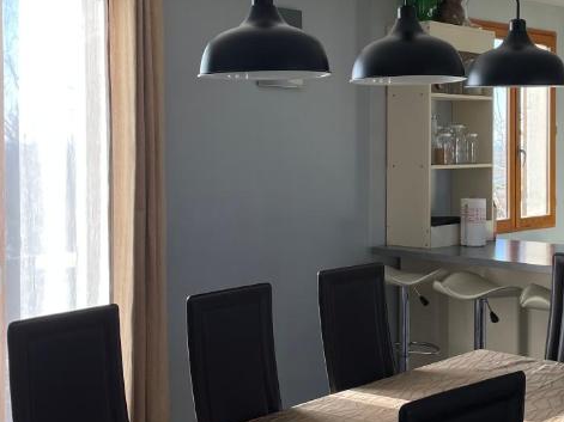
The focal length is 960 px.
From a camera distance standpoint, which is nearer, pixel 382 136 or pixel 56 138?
pixel 56 138

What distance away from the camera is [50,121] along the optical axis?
3.79 metres

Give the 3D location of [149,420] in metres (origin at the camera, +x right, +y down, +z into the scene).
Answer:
(-0.54, 0.87, 4.10)

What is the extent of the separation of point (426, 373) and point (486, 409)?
5.29ft

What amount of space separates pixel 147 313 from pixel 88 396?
1315 mm

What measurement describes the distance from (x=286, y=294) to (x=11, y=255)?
153 centimetres

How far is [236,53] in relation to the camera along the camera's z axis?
239cm

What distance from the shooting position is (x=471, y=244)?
17.0 feet

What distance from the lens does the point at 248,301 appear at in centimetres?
319

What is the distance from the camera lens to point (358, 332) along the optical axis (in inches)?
137

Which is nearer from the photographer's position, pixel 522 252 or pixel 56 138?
pixel 56 138

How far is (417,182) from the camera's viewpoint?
16.8 ft

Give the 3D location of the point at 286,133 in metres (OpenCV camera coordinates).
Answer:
(0.03, -0.39, 4.78)

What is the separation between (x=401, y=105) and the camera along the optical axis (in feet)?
17.0

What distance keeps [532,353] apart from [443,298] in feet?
1.97

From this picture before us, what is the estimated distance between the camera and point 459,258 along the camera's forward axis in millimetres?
4799

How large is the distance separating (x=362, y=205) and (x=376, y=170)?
8.4 inches

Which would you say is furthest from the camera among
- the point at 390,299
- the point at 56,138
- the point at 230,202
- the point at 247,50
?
the point at 390,299

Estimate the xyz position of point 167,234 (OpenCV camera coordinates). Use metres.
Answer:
(-0.49, 0.10, 4.26)

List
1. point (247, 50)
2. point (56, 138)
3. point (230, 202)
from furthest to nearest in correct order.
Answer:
point (230, 202)
point (56, 138)
point (247, 50)

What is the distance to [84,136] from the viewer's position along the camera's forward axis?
12.8ft

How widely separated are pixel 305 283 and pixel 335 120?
34.0 inches

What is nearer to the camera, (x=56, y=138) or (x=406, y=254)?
(x=56, y=138)
